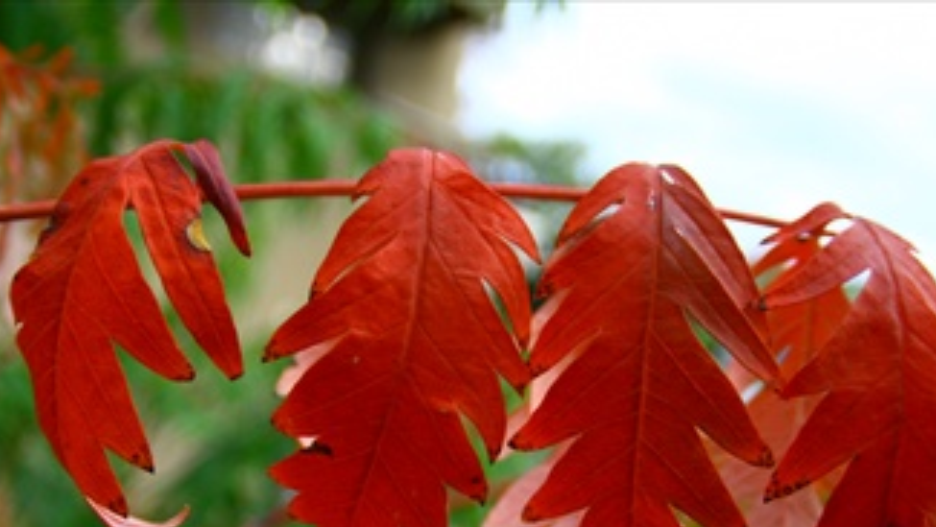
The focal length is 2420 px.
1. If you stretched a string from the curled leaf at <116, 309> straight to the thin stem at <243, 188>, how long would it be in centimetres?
3.5 cm
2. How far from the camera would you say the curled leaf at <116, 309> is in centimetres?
42.2 cm
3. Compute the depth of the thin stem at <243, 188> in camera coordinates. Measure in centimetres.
43.8 cm
